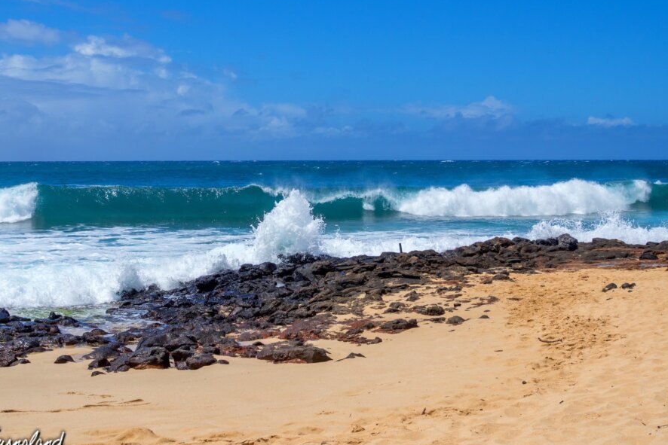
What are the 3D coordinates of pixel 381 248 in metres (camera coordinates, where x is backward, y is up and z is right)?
(-15.69, -0.62, 1.17)

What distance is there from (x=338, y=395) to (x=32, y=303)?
271 inches

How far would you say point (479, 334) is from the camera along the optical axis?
7.60m

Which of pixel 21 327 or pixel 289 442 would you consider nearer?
pixel 289 442

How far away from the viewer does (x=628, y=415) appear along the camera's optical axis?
460cm

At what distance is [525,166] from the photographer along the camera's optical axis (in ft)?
218

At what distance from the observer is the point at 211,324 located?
8.84 metres

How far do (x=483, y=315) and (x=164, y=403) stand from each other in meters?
4.52

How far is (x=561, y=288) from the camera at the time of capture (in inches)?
397

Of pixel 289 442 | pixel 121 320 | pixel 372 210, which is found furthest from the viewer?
pixel 372 210

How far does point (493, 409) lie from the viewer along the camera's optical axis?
5.04m

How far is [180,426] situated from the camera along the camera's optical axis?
4930 millimetres

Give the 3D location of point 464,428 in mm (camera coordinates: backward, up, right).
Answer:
(-4642, -1481, 933)

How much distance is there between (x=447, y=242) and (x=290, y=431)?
12048 mm

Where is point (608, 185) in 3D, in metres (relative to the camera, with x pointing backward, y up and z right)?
(-33.74, 1.93, 14.36)

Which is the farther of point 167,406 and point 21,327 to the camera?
point 21,327

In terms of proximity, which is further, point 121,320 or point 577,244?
point 577,244

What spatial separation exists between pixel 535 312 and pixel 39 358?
613 cm

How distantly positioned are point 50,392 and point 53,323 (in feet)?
10.9

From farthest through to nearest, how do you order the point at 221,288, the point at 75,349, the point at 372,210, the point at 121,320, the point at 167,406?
the point at 372,210 > the point at 221,288 > the point at 121,320 > the point at 75,349 > the point at 167,406

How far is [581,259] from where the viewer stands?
13046 millimetres

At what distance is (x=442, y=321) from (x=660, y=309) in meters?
2.62

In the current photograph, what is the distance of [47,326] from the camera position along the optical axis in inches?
338
